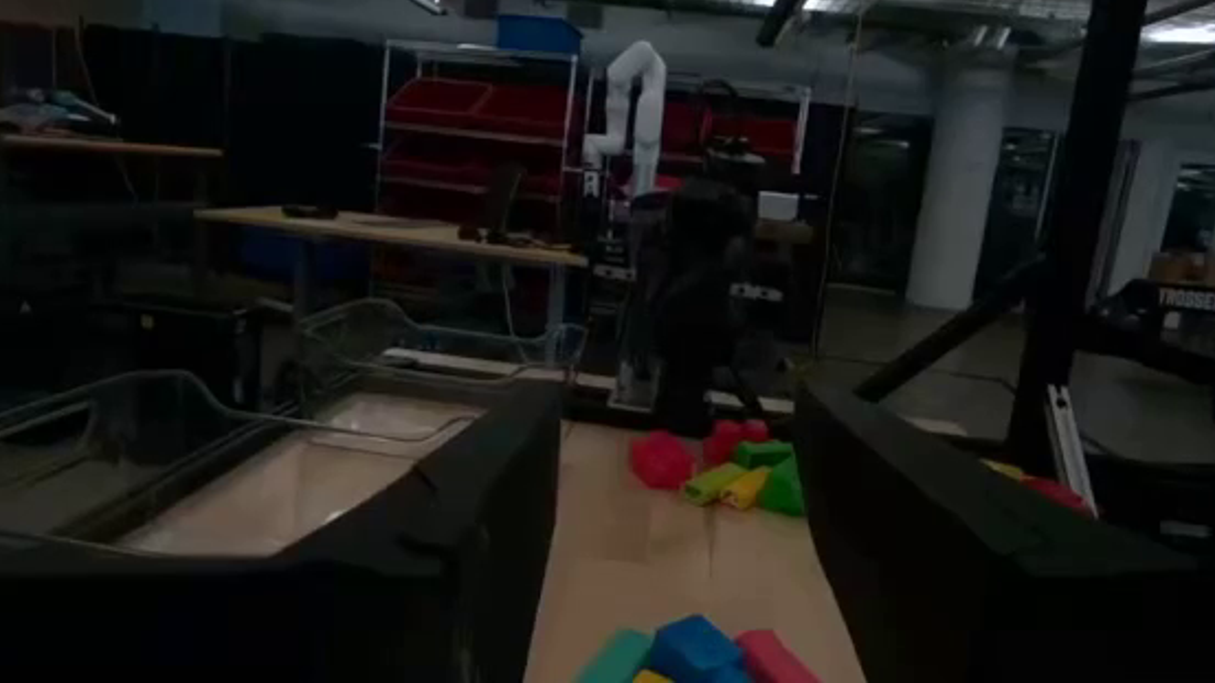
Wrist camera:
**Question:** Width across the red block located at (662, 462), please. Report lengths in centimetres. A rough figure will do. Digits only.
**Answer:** 6

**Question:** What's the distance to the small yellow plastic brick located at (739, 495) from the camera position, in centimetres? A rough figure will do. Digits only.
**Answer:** 61

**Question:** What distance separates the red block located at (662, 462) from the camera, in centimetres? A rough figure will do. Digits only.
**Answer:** 63

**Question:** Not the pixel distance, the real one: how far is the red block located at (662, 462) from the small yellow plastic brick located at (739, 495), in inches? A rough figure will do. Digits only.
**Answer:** 3

